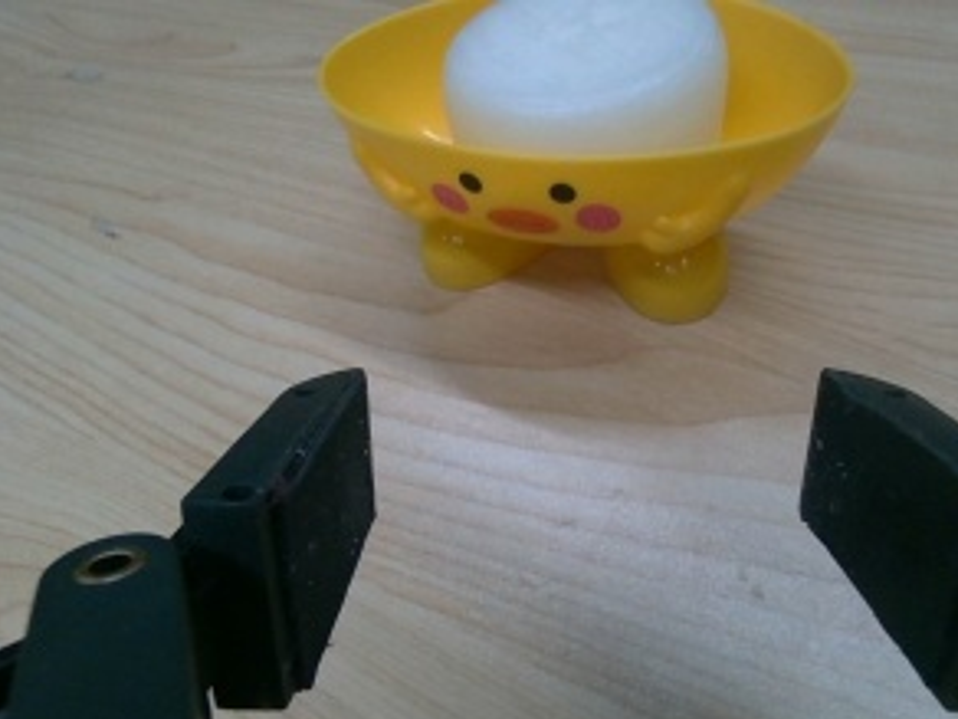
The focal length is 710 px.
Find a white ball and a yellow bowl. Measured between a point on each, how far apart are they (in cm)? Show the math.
White ball: at (582, 77), depth ≈ 14.7 cm
Yellow bowl: at (503, 205), depth ≈ 15.6 cm
Offset in the image plane ≈ 2.9 cm
Depth offset = 15.6 - 14.7 = 0.9 cm
Distance = √(offset in the image plane² + depth offset²) = √(2.9² + 0.9²) = 3.0 cm
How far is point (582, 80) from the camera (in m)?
0.147
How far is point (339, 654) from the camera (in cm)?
14.6
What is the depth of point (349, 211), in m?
0.233
